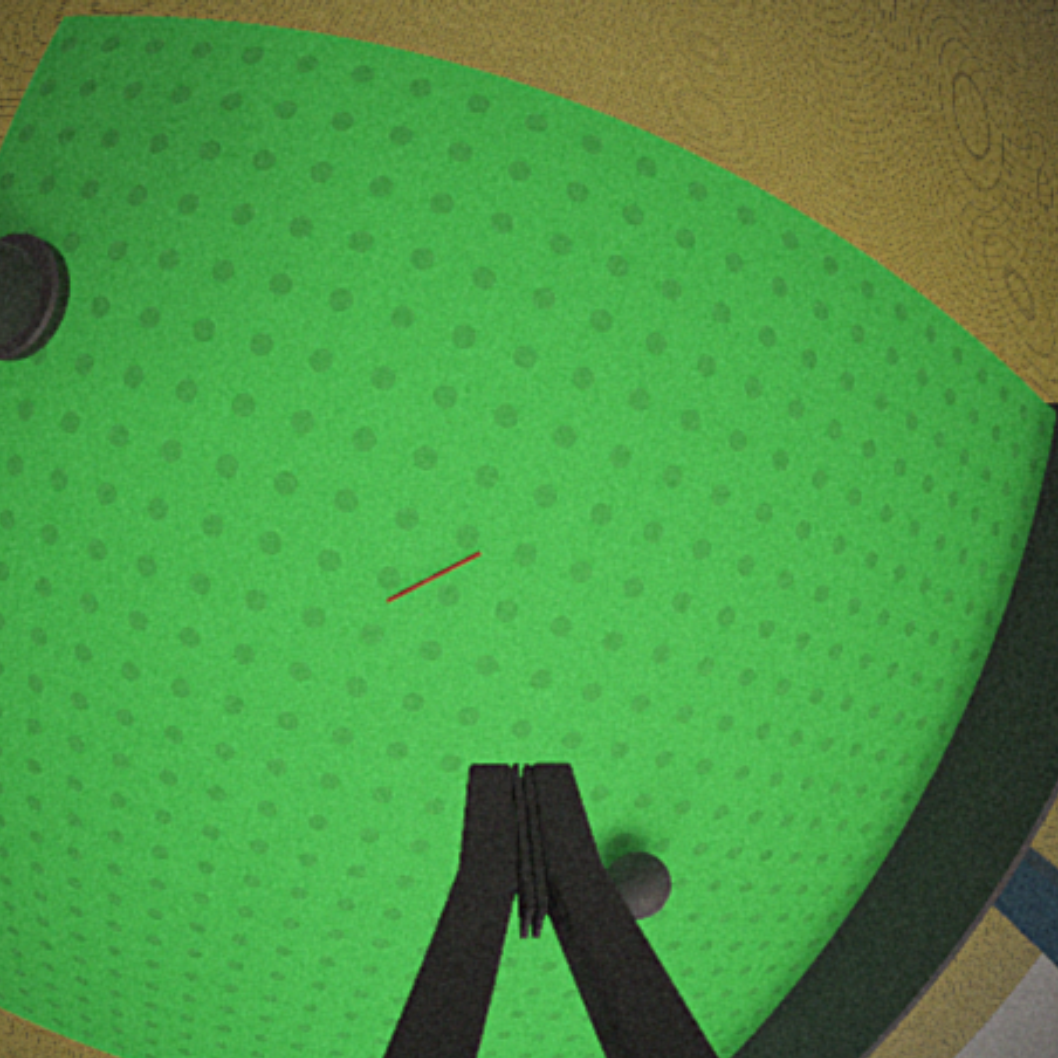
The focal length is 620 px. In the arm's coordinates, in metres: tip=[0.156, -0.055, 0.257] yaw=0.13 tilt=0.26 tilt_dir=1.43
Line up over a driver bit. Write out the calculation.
Driver bit: at (434, 576)
Spot straight below the gripper: (438, 528)
Offset right in the picture ≈ -0.002 m
Offset up in the picture ≈ -0.031 m
Picture right, in the arm's axes = (cos(yaw), sin(yaw)) = (cos(0.13), sin(0.13)) = (0.992, 0.130)
Picture up, in the arm's axes = (-sin(yaw), cos(yaw)) = (-0.130, 0.992)
Move = offset right * picture right + offset up * picture up = -0.002 * (0.992, 0.130) + (-0.031) * (-0.130, 0.992) = (0.002, -0.031) m
Goal = tip + move = (0.156, -0.055) + (0.002, -0.031) = (0.158, -0.086) m
Distance to move = sqrt(0.002^2 + (-0.031)^2) = 0.031 m
Lined up before the move (within 0.02 m)? 0.031 >= 0.02, so no
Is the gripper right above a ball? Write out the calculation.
Ball: at (642, 883)
Spot straight below the gripper: (438, 528)
Offset right in the picture ≈ 0.155 m
Offset up in the picture ≈ -0.261 m
Picture right, in the arm's axes = (cos(yaw), sin(yaw)) = (cos(0.13), sin(0.13)) = (0.992, 0.130)
Picture up, in the arm's axes = (-sin(yaw), cos(yaw)) = (-0.130, 0.992)
Move = offset right * picture right + offset up * picture up = 0.155 * (0.992, 0.130) + (-0.261) * (-0.130, 0.992) = (0.188, -0.239) m
Goal = tip + move = (0.156, -0.055) + (0.188, -0.239) = (0.344, -0.294) m
Distance to move = sqrt(0.188^2 + (-0.239)^2) = 0.304 m
Lined up (within 0.02 m)? 0.304 >= 0.02, so no
